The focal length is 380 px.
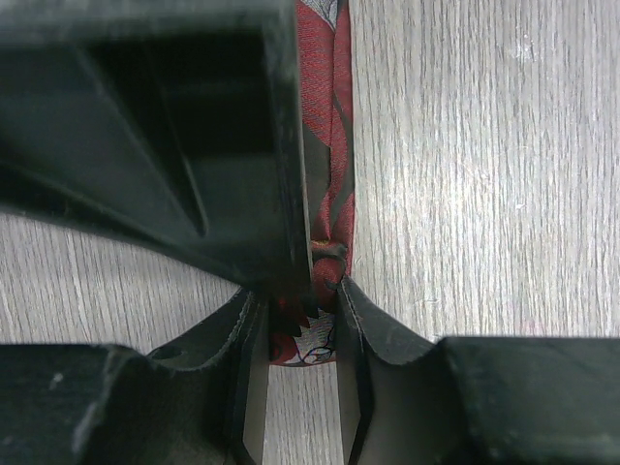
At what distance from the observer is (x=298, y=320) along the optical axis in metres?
0.134

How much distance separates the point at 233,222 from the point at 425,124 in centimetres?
9.8

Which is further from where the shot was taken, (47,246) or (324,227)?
(47,246)

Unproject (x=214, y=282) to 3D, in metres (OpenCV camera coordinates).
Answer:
(-0.041, 0.020, 0.161)

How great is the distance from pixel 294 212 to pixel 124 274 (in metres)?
0.115

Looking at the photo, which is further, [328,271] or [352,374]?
[328,271]

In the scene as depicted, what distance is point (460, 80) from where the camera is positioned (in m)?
0.145

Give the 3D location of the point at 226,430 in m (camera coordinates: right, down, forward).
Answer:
(-0.015, 0.034, 0.066)

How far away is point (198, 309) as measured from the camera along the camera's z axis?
0.533ft

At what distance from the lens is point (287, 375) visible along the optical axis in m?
0.163

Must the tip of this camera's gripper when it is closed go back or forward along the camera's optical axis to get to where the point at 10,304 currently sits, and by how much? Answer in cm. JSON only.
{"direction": "forward", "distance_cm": 1.9}

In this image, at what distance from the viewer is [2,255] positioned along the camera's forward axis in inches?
6.53

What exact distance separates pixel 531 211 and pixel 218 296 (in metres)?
0.132

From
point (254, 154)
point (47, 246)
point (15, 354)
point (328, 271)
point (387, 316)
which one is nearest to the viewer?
point (15, 354)

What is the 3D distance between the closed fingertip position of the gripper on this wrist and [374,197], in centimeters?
4.4

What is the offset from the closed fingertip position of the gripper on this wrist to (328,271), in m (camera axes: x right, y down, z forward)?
(0.010, -0.005, -0.014)

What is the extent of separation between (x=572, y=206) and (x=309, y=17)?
0.401 feet

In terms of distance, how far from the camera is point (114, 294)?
0.539 feet

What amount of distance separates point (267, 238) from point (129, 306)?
0.108 meters

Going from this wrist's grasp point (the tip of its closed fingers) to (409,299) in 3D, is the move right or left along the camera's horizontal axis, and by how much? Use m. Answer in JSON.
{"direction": "right", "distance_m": 0.044}

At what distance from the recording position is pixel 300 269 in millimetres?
100

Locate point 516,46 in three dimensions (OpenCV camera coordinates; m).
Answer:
(0.078, -0.072, 0.143)

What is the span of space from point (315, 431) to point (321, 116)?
0.131 meters

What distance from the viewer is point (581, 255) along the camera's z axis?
14.9 centimetres

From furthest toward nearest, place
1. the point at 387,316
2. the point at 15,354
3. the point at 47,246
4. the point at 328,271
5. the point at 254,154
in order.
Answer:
the point at 47,246, the point at 328,271, the point at 387,316, the point at 254,154, the point at 15,354

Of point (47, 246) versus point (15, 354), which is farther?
point (47, 246)

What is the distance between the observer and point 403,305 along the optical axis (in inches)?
6.15
